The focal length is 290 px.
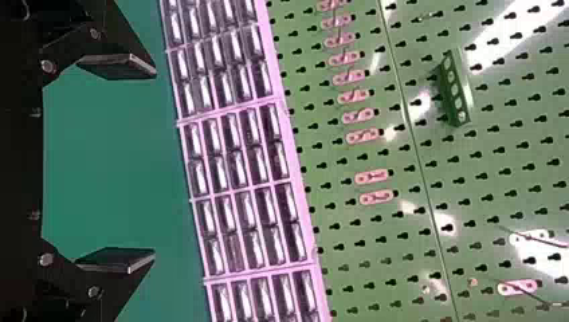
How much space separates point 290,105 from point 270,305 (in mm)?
458

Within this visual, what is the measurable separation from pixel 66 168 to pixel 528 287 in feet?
2.876

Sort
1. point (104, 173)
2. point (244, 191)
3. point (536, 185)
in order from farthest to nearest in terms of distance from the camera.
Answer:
point (536, 185), point (244, 191), point (104, 173)

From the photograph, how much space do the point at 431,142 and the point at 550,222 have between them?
0.980ft

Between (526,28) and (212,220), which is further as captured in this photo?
(526,28)

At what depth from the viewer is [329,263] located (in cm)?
69.2

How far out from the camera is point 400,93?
2.274 feet

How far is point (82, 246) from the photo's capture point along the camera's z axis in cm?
33.8

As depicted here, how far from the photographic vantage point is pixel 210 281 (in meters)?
0.577

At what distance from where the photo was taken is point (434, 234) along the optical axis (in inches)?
25.97

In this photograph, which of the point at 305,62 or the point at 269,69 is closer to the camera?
the point at 269,69

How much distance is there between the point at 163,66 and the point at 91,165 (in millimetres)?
316

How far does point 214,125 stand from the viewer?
1.952 feet

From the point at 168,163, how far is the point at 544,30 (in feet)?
2.869

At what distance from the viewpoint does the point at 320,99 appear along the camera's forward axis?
0.723 meters

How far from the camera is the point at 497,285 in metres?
0.632

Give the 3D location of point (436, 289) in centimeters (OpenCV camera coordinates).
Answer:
(34.2, 28.5, 65.2)

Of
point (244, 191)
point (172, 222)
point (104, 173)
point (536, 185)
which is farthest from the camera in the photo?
point (536, 185)

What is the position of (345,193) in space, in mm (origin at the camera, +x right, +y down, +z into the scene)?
(143, 73, 697)

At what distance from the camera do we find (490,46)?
66.6 centimetres

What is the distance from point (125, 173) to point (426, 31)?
71.7cm

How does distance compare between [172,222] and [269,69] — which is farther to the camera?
[269,69]

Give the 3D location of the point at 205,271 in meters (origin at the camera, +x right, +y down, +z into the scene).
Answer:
(-0.161, 0.218, 0.582)
